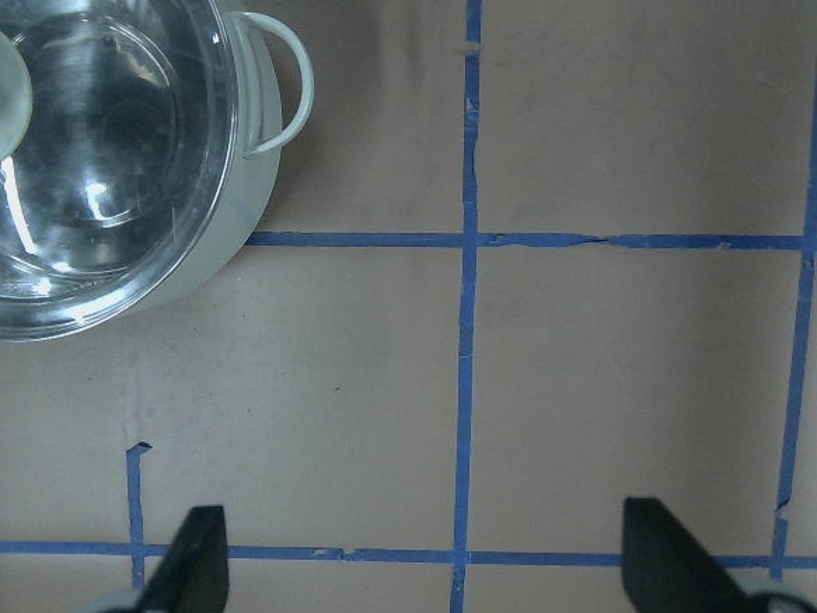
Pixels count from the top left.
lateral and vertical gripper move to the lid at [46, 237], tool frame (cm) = left: 21.8 / up: 6.2
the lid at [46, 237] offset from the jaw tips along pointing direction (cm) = 25.7
